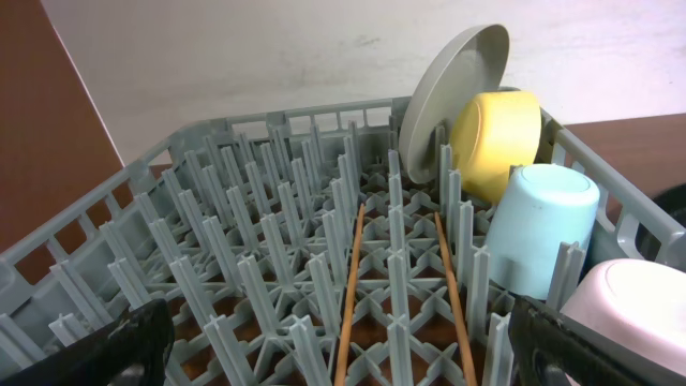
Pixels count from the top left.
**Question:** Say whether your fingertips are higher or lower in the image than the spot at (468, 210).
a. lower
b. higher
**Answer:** a. lower

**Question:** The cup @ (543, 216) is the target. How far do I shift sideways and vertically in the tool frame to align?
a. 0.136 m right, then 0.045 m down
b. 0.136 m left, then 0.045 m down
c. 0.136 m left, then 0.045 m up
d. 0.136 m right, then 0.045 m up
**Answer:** a. 0.136 m right, then 0.045 m down

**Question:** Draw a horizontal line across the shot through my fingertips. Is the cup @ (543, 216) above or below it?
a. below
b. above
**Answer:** b. above

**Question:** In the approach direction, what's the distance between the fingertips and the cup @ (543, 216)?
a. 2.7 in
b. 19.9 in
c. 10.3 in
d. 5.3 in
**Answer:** d. 5.3 in

